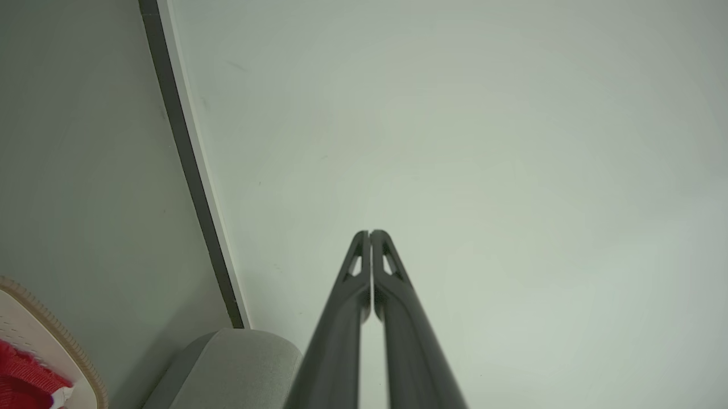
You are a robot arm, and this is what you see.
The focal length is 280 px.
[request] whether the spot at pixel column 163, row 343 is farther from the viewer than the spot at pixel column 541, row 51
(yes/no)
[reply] Yes
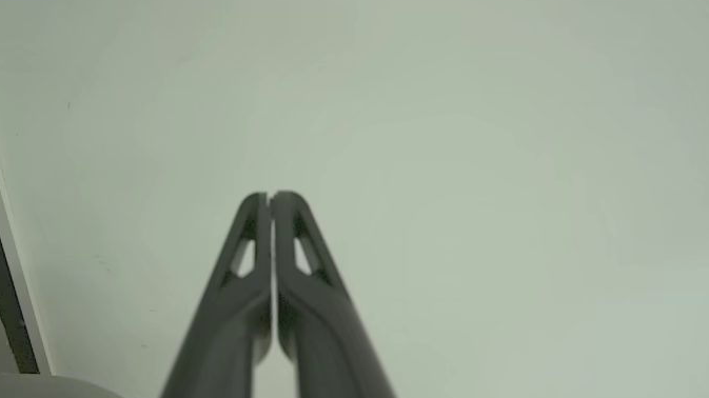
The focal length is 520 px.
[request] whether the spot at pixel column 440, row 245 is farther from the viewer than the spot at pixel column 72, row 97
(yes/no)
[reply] Yes
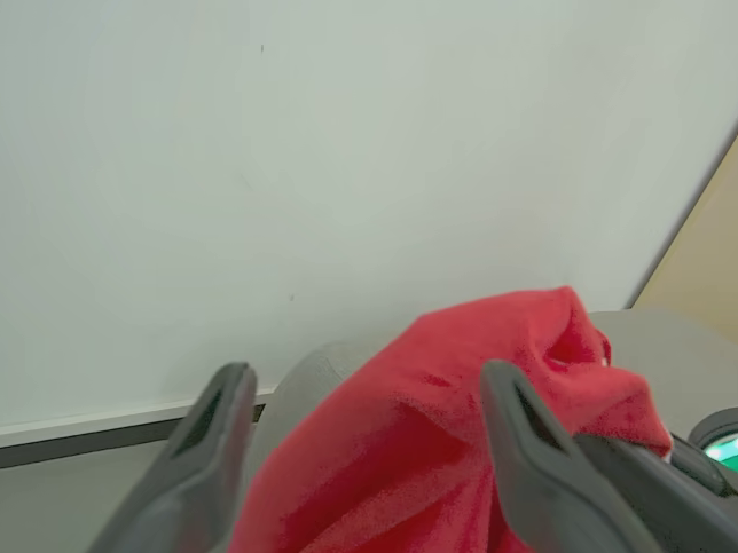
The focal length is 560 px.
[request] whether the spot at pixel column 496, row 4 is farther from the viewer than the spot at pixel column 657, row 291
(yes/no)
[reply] No
